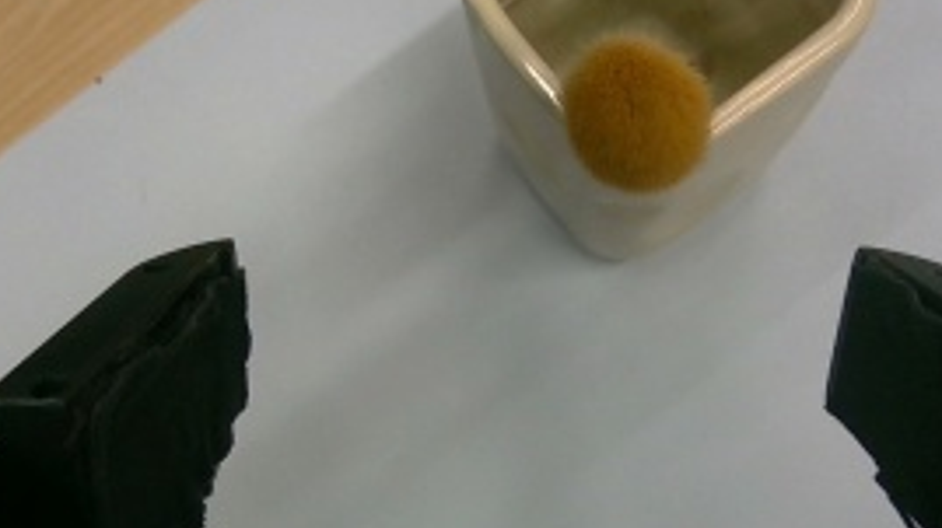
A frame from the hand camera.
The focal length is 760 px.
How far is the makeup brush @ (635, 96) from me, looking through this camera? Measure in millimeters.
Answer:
Its depth is about 123 mm.
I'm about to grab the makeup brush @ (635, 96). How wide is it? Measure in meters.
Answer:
Maybe 0.027 m.
